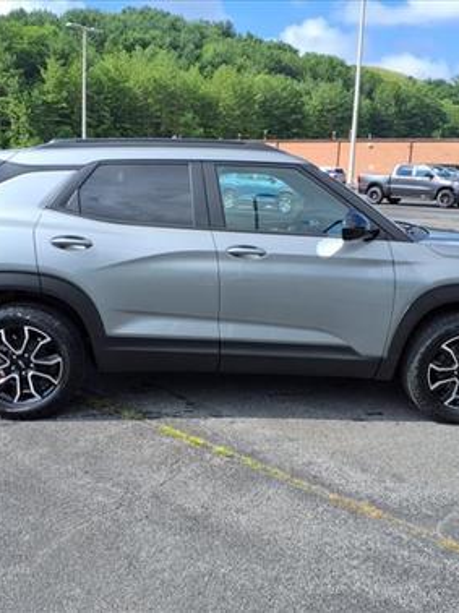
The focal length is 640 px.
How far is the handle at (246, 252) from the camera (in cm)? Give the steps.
Endpoints: (226, 251), (267, 252)
Physical size ≈ 23.2 cm
Size in pixels = sqrt((267 - 226)^2 + (252 - 251)^2) = 41 px
Distance from the camera = focal length * physical size / size in pixels = 640 * 23.2 / 41 = 362.1 cm
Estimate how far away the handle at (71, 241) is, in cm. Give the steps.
Endpoints: (50, 242), (92, 242)
Physical size ≈ 23.3 cm
Size in pixels = 92 - 50 = 42 px
Distance from the camera = focal length * physical size / size in pixels = 640 * 23.3 / 42 = 355.0 cm
